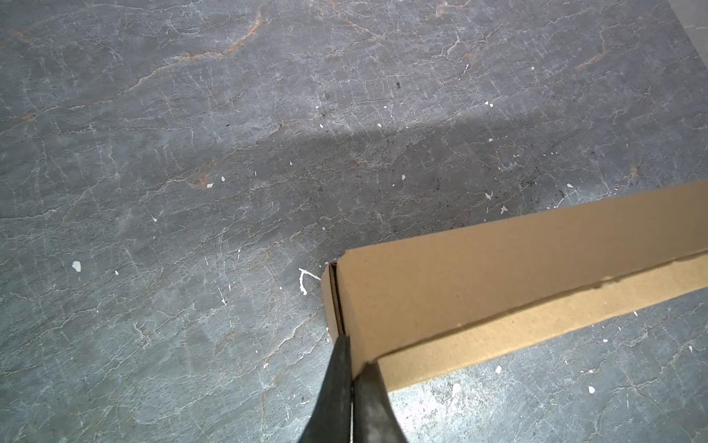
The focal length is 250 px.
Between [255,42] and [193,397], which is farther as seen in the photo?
[255,42]

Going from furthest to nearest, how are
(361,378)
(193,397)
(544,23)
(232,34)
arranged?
(544,23), (232,34), (193,397), (361,378)

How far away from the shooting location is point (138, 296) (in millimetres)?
225

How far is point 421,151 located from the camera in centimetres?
30.1

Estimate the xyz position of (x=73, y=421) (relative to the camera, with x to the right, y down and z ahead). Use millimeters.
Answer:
(-227, 159, 201)

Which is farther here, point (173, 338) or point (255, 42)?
point (255, 42)

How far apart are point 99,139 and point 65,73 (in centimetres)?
8.2

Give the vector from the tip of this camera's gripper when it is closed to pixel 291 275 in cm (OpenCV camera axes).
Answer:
(-6.2, 0.9, 15.3)

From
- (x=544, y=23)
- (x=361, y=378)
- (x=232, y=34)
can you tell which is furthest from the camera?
(x=544, y=23)

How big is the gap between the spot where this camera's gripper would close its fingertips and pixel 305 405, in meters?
0.18

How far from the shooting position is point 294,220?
0.26 meters

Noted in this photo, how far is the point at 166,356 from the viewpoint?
0.718ft

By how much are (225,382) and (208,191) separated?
6.64 inches

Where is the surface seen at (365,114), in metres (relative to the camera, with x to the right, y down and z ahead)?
(0.015, -0.111, 0.301)

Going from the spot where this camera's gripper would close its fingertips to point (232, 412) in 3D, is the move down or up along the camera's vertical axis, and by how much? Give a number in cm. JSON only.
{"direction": "down", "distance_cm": 11.4}

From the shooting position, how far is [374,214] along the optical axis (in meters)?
0.27

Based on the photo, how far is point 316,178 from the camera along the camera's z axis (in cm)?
27.4

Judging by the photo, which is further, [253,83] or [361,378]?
[253,83]

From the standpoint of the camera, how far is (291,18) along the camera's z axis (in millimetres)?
317

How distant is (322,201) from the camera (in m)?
0.27

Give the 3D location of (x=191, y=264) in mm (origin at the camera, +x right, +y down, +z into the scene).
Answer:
(-155, 47, 237)

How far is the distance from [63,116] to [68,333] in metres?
0.20

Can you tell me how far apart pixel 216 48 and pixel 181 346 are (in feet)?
0.99

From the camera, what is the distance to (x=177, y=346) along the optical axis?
221mm

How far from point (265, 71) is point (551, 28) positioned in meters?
0.44

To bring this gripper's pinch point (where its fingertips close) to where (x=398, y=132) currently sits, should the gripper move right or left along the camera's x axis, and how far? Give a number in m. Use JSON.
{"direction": "right", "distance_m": 0.055}

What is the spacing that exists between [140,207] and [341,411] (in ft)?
0.91
